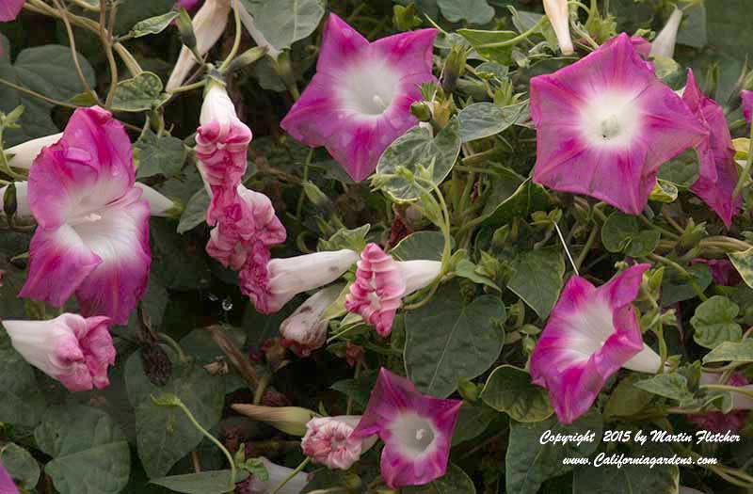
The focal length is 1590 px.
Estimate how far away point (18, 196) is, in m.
0.770
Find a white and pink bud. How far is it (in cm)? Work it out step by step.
Pixel: (334, 441)
Edge pixels: (301, 439), (374, 443)
Size in pixels = √((374 − 301)² + (443 − 439)²) = 73 px
Physical size ≈ 3.6 cm
Depth = focal length × physical size ÷ size in pixels = 1590 × 3.6 ÷ 73 = 78.4 cm
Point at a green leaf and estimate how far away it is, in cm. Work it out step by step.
Pixel: (171, 422)
Edge pixels: (149, 476), (189, 363)
Size in pixels = √((189 − 149)² + (476 − 363)²) = 120 px
Physical size ≈ 6.1 cm
Depth = focal length × physical size ÷ size in pixels = 1590 × 6.1 ÷ 120 = 80.8 cm
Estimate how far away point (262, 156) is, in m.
0.892
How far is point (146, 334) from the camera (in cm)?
82.5
